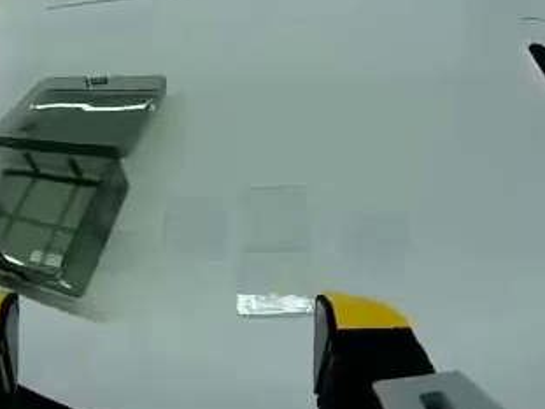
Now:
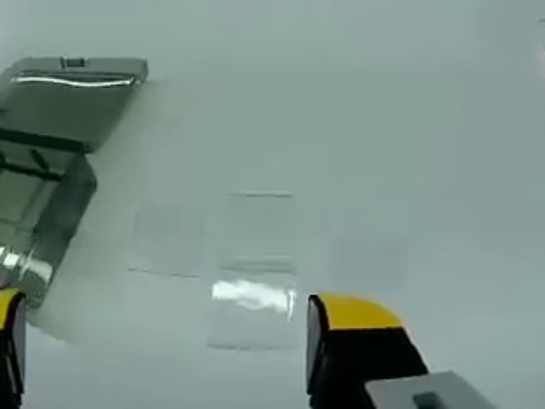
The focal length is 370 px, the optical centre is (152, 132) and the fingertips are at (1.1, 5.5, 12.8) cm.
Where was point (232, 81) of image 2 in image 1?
[242, 92]
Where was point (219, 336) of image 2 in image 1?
[246, 313]
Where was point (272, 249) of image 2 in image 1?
[288, 237]
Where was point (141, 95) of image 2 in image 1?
[162, 108]
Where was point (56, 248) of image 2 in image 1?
[95, 245]
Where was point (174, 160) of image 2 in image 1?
[196, 164]
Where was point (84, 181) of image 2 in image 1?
[117, 185]
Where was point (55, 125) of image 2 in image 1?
[88, 135]
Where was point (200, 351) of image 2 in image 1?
[228, 328]
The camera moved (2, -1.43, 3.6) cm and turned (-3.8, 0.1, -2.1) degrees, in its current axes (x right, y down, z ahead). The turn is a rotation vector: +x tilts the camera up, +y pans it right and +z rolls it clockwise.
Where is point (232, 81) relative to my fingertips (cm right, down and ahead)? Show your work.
Same point in image 1: (242, 92)
Lens distortion: small
Corrected for the turn = (242, 92) rotated by (3.8, -0.1, 2.1) degrees = (244, 70)
Shift in x = 244 - 232 = 12 px
Pixels from centre = 244 - 152 = 92 px
Depth = (focal length * move right - pixels from centre * move ahead) / shift = (370 * 2 - 92 * 3.6) / 12 = (740 - 331.2) / 12 = 408.8 / 12 = 34.1 cm
Right of the camera ≈ 7.5 cm
Down from the camera ≈ -4.8 cm
From the fingertips = (right, down, depth) - fingertips = (7.5, -4.8, 34.1) - (1.1, 5.5, 12.8) = (6.4, -10.3, 21.3) cm
Between the fingers? no
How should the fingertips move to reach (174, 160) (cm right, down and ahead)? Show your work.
Same point in image 1: (196, 164)
Lens distortion: small
Corrected for the turn = (196, 164) rotated by (3.8, -0.1, 2.1) degrees = (194, 141)
Shift in x = 194 - 174 = 20 px
Pixels from centre = 194 - 152 = 42 px
Depth = (focal length * move right - pixels from centre * move ahead) / shift = (370 * 2 - 42 * 3.6) / 20 = (740 - 151.2) / 20 = 588.8 / 20 = 29.4 cm
Right of the camera = (x - centre x) * depth / focal length = (174 - 152) * 29.4 / 370 = 1.7 cm
Down from the camera = (y - centre y) * depth / focal length = (160 - 132) * 29.4 / 370 = 2.2 cm
From the fingertips = (right, down, depth) - fingertips = (1.7, 2.2, 29.4) - (1.1, 5.5, 12.8) = (0.6, -3.3, 16.6) cm
Between the fingers? no
